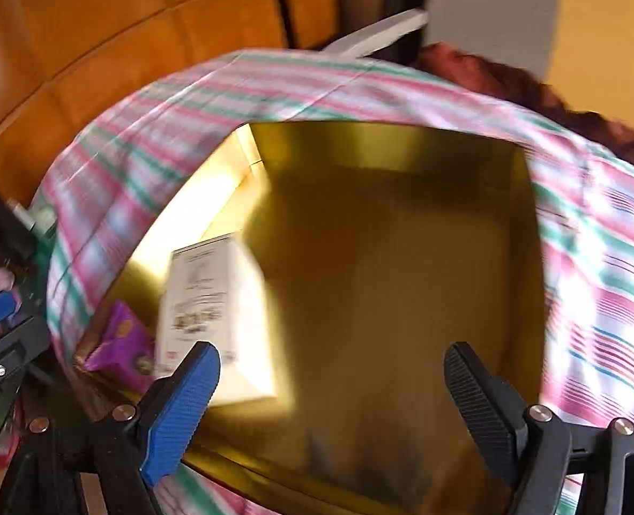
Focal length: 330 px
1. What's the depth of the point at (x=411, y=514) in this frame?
136 millimetres
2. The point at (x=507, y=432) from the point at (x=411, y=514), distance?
124 millimetres
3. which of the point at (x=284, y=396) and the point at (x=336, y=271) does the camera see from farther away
The point at (x=336, y=271)
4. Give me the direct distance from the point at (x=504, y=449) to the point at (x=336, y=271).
187 millimetres
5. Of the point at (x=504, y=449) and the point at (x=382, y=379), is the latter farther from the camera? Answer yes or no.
Yes
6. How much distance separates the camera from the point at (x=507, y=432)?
62 millimetres
